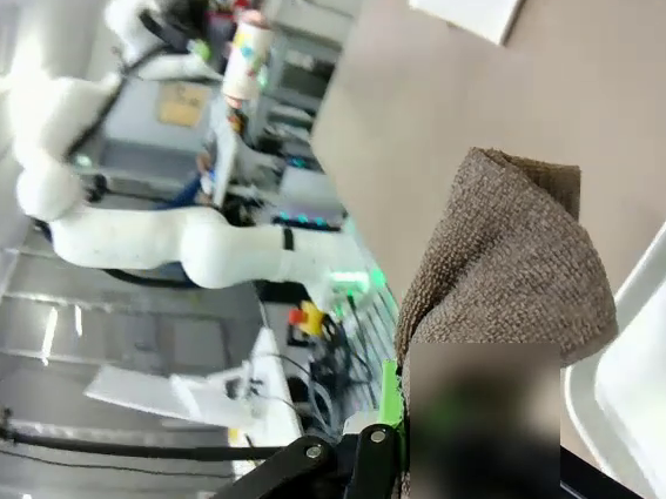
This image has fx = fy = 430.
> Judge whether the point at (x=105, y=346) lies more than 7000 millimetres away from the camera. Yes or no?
No
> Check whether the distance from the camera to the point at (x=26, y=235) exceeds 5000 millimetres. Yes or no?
No
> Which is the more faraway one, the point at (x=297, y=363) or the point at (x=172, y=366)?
The point at (x=172, y=366)
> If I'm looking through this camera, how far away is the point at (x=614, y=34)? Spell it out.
Two hundred ninety millimetres
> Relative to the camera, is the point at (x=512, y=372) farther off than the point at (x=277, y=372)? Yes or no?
No
